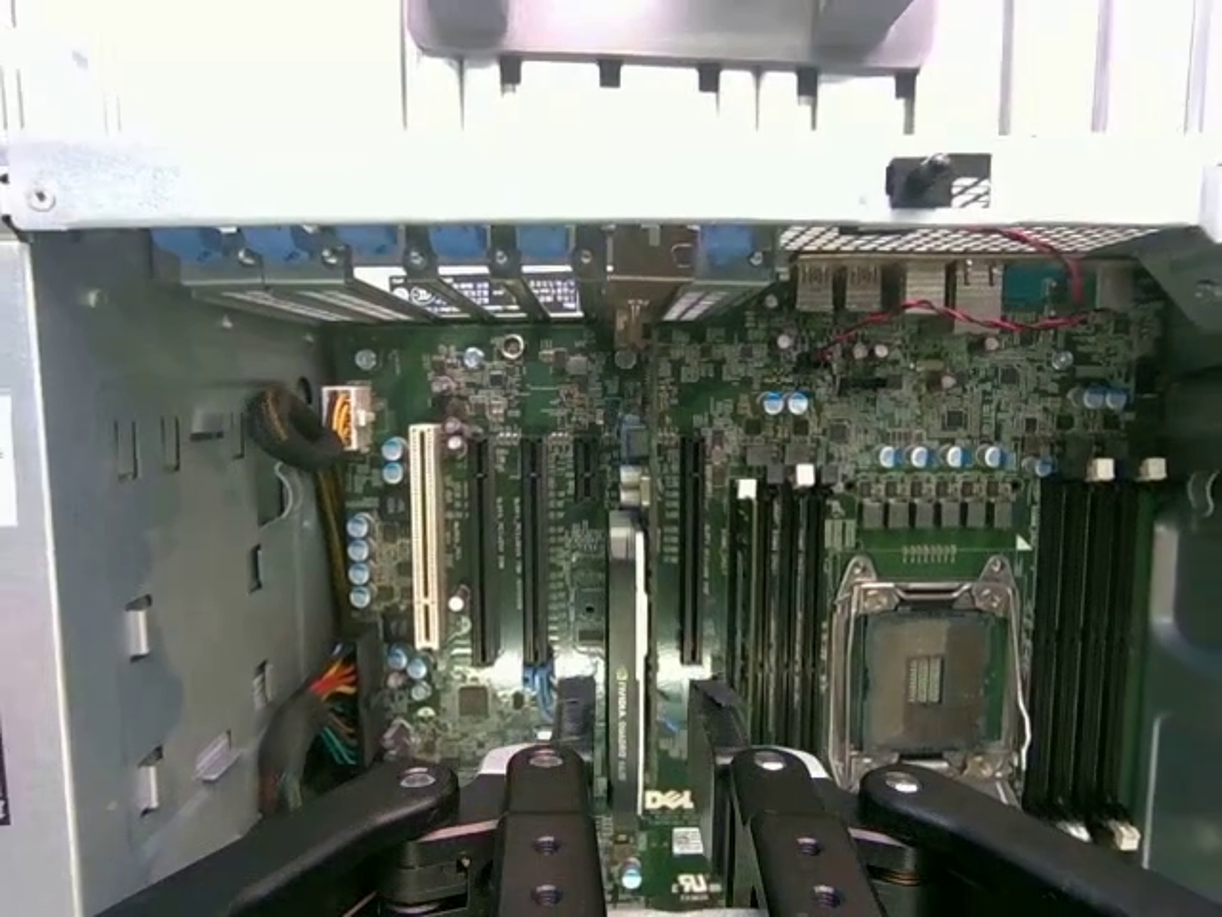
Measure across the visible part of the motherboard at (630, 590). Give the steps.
Real size: about 29.9 cm
Opposite edges: (348, 605), (1107, 567)
Apparent size = sqrt((1107 - 348)^2 + (605 - 567)^2) = 760 px
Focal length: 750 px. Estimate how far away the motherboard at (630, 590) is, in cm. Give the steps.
Distance = focal length * real size / apparent size = 750 * 29.9 / 760 = 29.5 cm
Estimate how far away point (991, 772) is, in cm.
30.2
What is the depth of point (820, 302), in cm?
27.3
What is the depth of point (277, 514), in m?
0.253
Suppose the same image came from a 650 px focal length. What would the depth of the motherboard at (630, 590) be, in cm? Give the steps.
Distance = focal length * real size / apparent size = 650 * 29.9 / 760 = 25.6 cm
